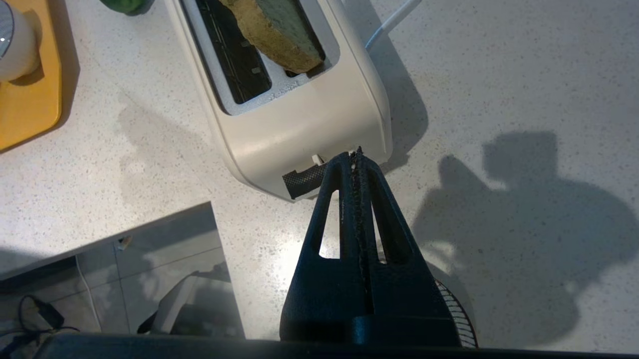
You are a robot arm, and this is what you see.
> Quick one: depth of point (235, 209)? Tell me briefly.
Looks like 15.5 in.
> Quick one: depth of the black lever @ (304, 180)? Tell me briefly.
Looks like 8.9 in.
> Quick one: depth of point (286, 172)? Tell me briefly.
Looks like 9.1 in.
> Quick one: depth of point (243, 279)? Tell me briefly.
Looks like 14.8 in.
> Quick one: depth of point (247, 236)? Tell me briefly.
Looks like 15.1 in.
